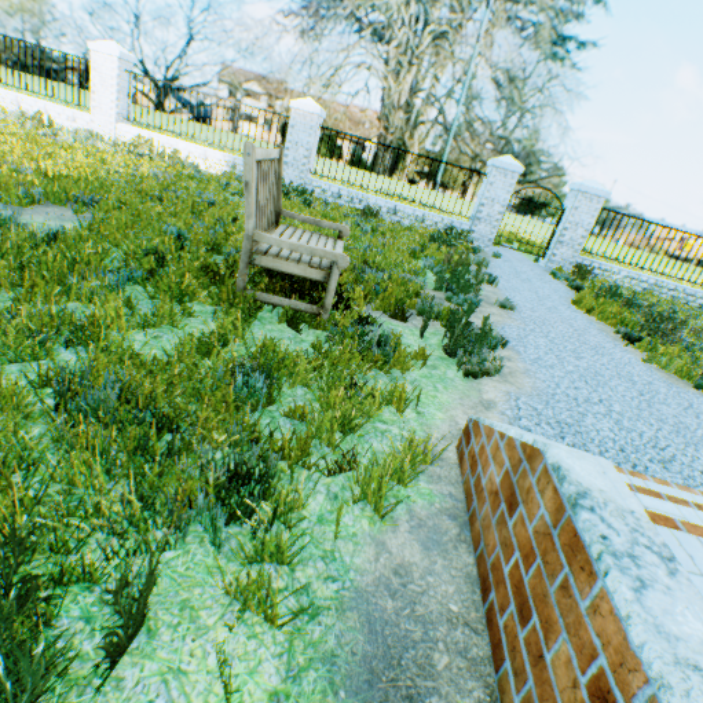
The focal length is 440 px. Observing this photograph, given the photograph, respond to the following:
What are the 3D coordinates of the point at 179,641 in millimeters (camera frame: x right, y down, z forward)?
(-564, 953, 1452)

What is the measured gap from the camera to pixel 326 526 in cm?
205

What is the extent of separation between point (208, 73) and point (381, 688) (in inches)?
2606

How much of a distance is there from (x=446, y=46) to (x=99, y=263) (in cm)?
6594

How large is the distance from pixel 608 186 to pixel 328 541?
70.8 meters

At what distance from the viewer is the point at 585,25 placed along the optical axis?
2047 inches

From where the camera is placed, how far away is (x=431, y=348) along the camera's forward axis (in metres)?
4.47

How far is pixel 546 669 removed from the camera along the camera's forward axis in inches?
51.6

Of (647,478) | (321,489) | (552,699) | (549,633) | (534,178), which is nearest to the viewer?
(552,699)

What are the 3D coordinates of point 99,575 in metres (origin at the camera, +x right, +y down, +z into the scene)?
(-0.90, 0.80, 1.58)

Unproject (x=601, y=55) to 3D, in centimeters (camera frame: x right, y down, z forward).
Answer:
(3046, -3595, 5319)

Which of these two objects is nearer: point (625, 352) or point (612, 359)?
point (612, 359)

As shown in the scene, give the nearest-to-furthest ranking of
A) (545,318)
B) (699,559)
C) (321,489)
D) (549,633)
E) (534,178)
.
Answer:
(549,633) → (699,559) → (321,489) → (545,318) → (534,178)

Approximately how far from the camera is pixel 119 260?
422 cm

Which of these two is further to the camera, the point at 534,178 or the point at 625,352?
the point at 534,178

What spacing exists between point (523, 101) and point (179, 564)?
69.5 m

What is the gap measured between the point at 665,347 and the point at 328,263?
5813 mm

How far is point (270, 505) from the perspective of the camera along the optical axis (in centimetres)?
192

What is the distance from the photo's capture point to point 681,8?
48.7 meters

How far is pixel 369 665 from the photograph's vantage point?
5.04ft

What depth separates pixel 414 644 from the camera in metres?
1.64

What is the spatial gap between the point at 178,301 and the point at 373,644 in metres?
3.13

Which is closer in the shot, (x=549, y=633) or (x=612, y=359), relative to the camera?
(x=549, y=633)
